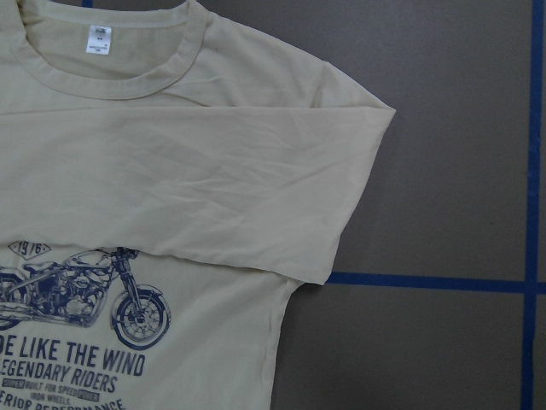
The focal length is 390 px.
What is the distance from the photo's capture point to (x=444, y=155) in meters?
0.34

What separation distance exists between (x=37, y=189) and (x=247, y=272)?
0.20 m

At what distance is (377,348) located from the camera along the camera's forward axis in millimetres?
328

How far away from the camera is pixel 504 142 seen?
33.5cm

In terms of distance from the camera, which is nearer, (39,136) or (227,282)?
(227,282)

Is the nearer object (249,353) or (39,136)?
(249,353)

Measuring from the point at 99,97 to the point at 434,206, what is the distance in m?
0.31

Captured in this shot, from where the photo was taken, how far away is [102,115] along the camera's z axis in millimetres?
351

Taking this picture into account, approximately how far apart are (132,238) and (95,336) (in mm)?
88

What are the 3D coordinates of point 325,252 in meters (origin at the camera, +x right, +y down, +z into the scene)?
(0.041, 0.039, 0.317)

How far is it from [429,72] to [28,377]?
0.43 m

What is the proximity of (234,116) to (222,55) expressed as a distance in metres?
0.06

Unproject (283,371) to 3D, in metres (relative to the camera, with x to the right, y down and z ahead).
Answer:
(0.008, 0.139, 0.329)

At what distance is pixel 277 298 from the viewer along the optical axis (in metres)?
0.33

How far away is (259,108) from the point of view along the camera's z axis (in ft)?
1.12

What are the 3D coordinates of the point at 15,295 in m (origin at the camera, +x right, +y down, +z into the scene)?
(-0.223, 0.080, 0.340)

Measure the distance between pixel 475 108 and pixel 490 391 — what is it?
236 mm

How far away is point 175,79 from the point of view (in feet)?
1.15

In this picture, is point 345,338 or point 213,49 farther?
point 213,49

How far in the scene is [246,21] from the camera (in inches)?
13.87

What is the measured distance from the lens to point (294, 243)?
322 mm
